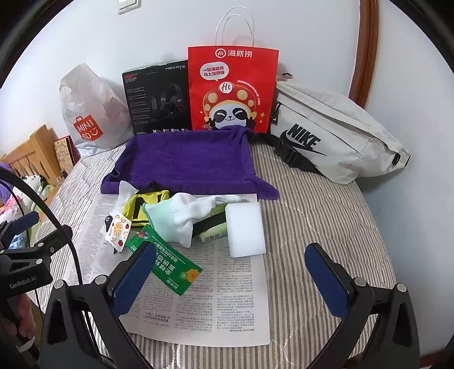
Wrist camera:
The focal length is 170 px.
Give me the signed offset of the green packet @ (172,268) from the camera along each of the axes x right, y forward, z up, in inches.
(-3.5, 9.4, -4.5)
